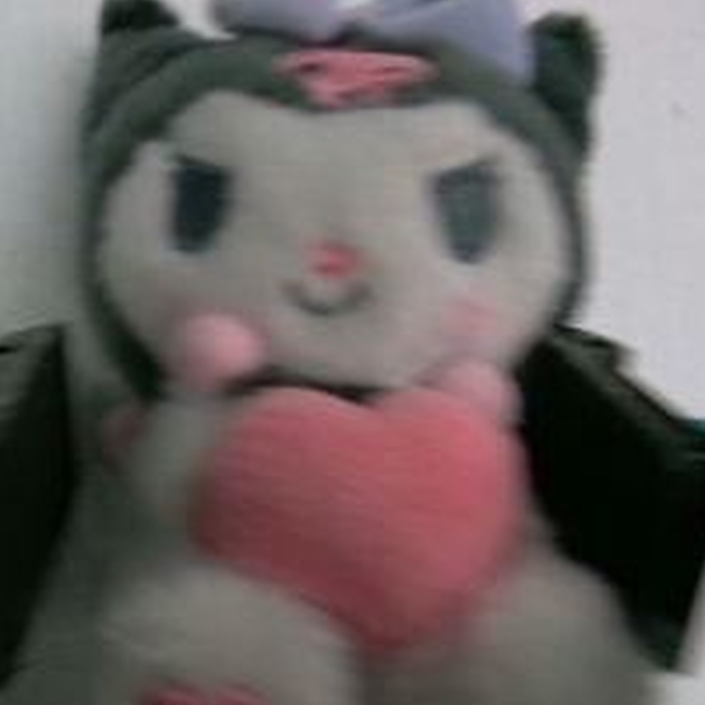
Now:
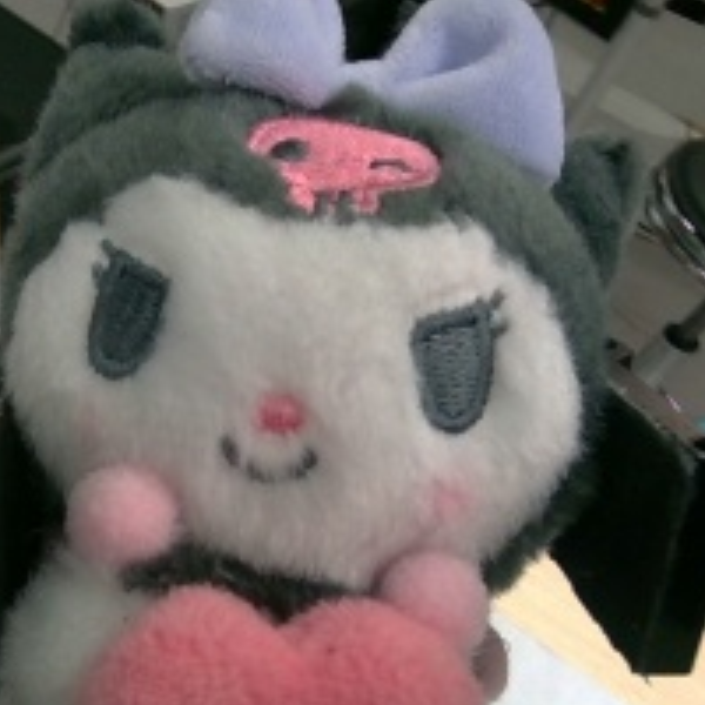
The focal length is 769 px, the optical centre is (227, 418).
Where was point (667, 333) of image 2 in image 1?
out of view
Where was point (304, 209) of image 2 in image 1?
moved
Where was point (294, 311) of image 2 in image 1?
moved
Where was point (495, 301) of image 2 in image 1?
moved
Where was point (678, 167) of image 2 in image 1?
out of view
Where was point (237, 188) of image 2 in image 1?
moved
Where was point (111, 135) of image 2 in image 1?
moved
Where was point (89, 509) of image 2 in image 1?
moved
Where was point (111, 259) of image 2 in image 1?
moved
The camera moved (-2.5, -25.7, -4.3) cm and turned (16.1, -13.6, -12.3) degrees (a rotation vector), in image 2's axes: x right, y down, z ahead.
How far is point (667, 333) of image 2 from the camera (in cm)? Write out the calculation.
Same point in image 1: out of view, so can't triangulate
Depth ≈ 99.3 cm
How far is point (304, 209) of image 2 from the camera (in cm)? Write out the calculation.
Same point in image 1: it moved, so can't triangulate
Depth ≈ 7.2 cm
